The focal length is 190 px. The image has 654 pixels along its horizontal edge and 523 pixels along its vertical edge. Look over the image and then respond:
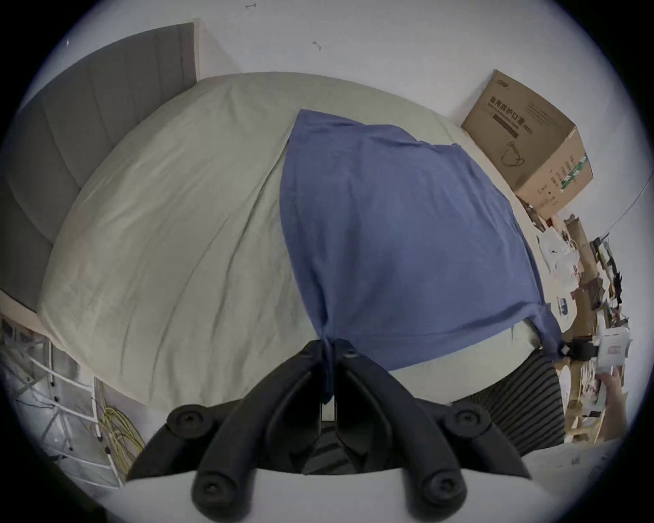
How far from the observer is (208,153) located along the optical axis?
0.873ft

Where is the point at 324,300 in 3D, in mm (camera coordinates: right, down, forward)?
(-3, 39, 192)

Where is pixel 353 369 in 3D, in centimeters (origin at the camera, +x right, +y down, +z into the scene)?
(1.1, 4.7, 7.6)

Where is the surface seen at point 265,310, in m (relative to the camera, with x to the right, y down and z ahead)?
(-0.062, 0.048, 0.185)

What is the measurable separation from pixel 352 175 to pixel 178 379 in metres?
0.362

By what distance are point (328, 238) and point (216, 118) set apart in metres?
0.421

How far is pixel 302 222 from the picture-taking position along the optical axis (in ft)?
0.761

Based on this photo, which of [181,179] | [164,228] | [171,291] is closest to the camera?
[171,291]

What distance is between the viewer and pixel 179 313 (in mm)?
162

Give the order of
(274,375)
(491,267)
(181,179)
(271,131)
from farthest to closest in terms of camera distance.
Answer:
(271,131)
(491,267)
(181,179)
(274,375)

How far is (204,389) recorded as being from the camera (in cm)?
13.7

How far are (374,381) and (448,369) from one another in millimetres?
196

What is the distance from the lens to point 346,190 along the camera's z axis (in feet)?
0.898

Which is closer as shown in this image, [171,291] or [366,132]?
[171,291]

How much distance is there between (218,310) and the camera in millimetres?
174

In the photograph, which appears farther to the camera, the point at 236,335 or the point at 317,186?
the point at 317,186

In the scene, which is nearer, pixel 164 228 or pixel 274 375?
pixel 274 375

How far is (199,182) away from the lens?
0.774 feet

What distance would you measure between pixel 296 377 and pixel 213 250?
7.24 inches

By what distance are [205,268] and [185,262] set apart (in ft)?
0.098

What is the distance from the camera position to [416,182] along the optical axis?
1.079ft

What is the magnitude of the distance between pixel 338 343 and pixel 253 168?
279 millimetres

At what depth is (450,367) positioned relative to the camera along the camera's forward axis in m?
0.187
